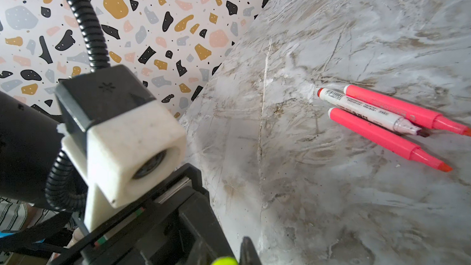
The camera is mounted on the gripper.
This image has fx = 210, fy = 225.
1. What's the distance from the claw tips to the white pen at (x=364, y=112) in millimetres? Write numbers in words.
Two hundred twenty millimetres.
